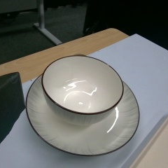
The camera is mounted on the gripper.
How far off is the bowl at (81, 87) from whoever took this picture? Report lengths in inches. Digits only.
11
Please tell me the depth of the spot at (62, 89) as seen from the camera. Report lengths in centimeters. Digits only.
28
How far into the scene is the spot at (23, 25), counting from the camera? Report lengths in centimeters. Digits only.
175
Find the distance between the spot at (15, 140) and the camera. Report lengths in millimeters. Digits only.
218
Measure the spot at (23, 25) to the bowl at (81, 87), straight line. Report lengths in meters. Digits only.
1.76
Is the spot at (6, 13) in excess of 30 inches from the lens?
yes
